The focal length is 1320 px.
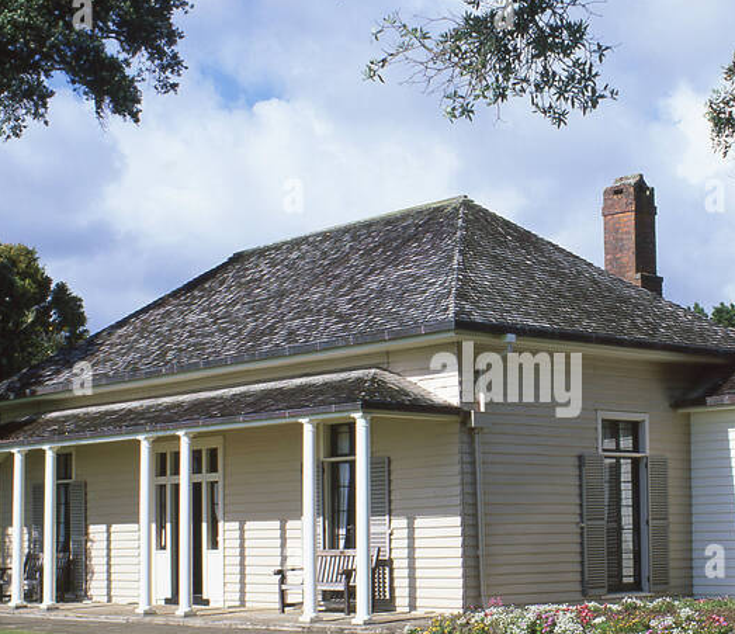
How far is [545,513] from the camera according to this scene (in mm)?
19077

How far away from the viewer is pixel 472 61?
928cm

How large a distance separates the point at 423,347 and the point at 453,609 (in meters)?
3.78

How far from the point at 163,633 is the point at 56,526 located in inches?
318

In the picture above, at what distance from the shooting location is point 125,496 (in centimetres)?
2427

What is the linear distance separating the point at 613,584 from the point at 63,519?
11363mm

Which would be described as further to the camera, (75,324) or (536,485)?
(75,324)

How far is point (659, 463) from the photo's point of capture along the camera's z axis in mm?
20836

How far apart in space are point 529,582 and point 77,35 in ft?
48.8

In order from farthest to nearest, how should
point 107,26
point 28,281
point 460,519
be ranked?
point 28,281 > point 107,26 > point 460,519

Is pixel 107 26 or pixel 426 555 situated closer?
pixel 426 555

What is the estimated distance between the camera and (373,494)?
1947 cm

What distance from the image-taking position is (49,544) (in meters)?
23.3

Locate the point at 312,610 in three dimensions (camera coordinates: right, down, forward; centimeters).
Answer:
(-74, 401, 1787)

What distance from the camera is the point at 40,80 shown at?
27.6 metres

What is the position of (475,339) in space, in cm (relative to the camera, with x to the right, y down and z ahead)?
(153, 33, 1850)

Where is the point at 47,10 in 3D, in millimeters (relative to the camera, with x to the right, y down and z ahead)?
(-5964, -5703, 26410)

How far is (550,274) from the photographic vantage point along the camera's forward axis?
21834mm

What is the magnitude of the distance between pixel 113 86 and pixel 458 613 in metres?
14.9

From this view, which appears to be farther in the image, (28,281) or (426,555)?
(28,281)

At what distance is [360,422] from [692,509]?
22.4 ft

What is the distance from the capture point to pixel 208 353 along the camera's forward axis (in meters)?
22.9

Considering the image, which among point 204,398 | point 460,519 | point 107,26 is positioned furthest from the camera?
point 107,26
